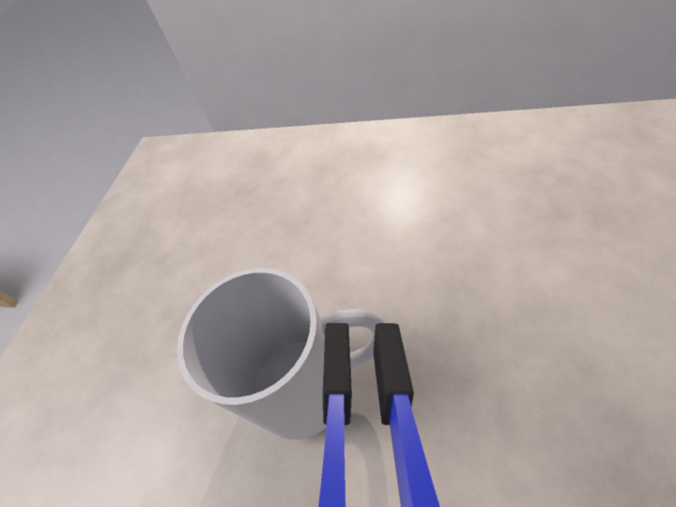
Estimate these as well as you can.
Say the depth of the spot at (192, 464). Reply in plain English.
It's about 0.250 m away.

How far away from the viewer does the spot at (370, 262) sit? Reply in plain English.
The spot at (370, 262) sits about 0.324 m away.

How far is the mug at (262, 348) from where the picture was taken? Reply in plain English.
The mug at (262, 348) sits about 0.268 m away.

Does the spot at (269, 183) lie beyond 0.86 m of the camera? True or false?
false

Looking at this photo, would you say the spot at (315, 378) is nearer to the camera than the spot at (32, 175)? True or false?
true

